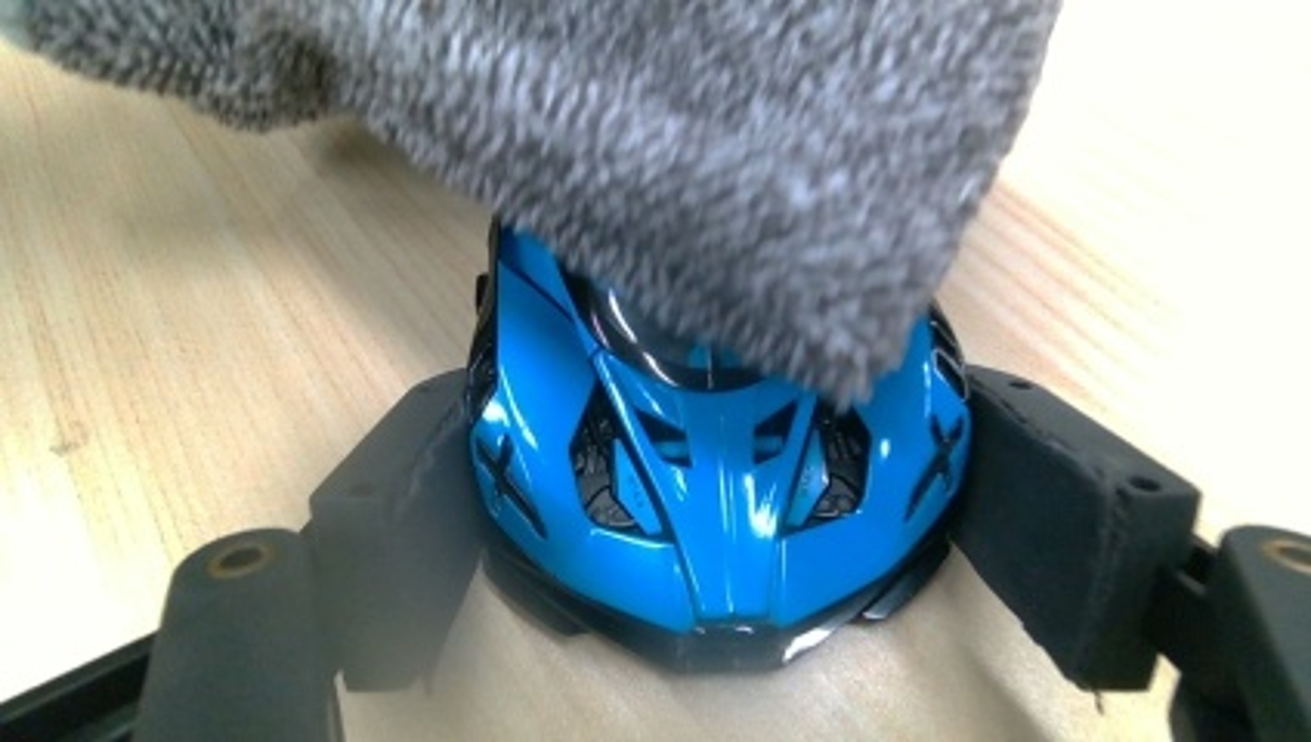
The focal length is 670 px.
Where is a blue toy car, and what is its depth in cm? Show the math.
Pixel: (715, 511)
Edges: (471, 423), (942, 513)
Size in the image = sqrt((942 - 471)^2 + (513 - 423)^2) = 480 px
Actual size: about 5.5 cm
Distance from the camera = focal length * actual size / size in the image = 670 * 5.5 / 480 = 7.7 cm
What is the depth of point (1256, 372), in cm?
11.6
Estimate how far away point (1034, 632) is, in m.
0.072
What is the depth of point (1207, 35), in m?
0.164
